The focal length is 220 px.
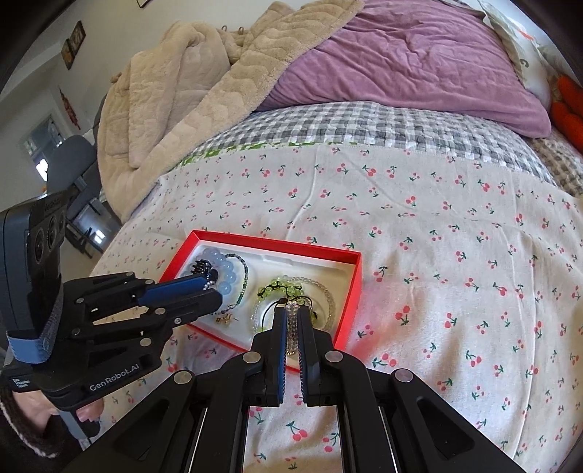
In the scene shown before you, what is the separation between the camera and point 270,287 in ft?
0.56

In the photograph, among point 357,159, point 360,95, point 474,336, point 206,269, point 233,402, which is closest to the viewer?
point 233,402

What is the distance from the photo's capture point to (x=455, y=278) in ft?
0.54

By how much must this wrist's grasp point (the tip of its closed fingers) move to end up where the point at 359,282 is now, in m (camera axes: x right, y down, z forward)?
(0.050, -0.016, 0.037)

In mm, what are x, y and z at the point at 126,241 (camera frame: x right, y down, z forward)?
(-364, -33, 393)

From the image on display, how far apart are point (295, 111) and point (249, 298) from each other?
1.314 ft

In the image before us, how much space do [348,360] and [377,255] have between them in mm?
148

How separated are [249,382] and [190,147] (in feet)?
1.80

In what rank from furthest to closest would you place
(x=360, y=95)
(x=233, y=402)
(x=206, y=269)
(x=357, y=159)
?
(x=360, y=95) → (x=357, y=159) → (x=206, y=269) → (x=233, y=402)

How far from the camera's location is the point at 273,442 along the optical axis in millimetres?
131

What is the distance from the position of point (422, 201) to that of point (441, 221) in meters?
0.05

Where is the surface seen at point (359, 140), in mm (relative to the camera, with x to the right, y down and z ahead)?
(97, -169, 288)

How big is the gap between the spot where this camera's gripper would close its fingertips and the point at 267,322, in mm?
45

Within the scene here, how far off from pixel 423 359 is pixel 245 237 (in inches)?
7.21

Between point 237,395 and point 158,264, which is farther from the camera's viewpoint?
point 158,264

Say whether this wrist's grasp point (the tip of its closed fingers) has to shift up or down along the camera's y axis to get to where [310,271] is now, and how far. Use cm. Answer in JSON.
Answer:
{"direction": "up", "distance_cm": 2.4}

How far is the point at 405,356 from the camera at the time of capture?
0.15 meters

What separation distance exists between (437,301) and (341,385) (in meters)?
0.14

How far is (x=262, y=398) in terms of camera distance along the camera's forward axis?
0.07 m

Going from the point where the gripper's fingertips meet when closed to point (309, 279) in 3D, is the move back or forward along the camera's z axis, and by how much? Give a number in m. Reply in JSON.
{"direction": "forward", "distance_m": 0.047}

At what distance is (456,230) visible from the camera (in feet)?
0.59

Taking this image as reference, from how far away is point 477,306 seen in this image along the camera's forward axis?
145 millimetres

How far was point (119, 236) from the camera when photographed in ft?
1.42

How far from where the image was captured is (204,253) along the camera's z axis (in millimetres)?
217

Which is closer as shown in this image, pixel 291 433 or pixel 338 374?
pixel 338 374

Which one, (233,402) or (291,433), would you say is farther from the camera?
(291,433)

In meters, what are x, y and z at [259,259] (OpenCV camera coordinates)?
(-0.030, 0.003, 0.202)
